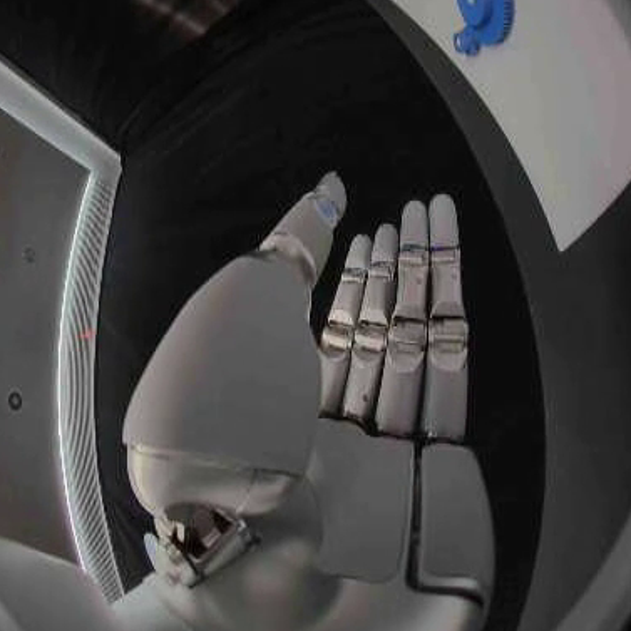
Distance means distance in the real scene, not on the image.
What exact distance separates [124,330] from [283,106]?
1.324 metres

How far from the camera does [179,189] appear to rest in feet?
3.318

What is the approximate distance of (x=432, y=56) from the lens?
7.88 inches

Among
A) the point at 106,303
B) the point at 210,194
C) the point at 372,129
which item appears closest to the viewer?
the point at 372,129

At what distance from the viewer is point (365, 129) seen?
68.5 cm

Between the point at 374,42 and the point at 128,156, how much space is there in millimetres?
2132

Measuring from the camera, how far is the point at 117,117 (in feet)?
3.923

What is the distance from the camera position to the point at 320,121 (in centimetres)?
75.0

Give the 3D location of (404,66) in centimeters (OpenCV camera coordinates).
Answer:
(37.6, -76.8, 65.2)

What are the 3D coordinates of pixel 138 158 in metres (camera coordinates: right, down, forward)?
(-1.435, -1.006, 1.322)

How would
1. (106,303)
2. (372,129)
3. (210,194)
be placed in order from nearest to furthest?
(372,129) → (210,194) → (106,303)

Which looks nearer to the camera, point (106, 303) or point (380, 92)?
point (380, 92)

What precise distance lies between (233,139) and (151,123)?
1225 mm

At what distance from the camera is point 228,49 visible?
989 mm

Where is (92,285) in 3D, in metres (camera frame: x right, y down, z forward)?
(-1.734, -0.144, 1.255)

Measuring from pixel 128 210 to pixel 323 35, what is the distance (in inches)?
62.84

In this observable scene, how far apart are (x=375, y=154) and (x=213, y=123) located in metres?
0.921

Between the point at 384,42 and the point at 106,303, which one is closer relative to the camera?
the point at 384,42

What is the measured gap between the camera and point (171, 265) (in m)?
0.953

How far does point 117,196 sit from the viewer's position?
4.535ft

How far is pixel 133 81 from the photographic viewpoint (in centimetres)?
99.1

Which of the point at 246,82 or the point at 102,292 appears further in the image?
the point at 102,292

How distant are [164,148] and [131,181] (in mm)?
461
